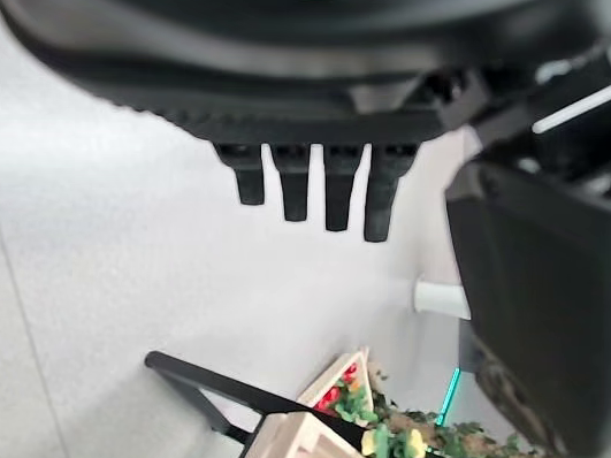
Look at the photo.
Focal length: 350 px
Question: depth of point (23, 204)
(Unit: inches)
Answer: 20.3 in.

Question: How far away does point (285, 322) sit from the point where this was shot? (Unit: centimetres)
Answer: 104.6 cm.

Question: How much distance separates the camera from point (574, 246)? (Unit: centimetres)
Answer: 6.4 cm.

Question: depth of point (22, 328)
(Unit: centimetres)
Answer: 50.8 cm.

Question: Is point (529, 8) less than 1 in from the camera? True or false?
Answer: False.

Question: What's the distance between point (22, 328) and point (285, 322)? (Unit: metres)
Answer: 0.657 m.

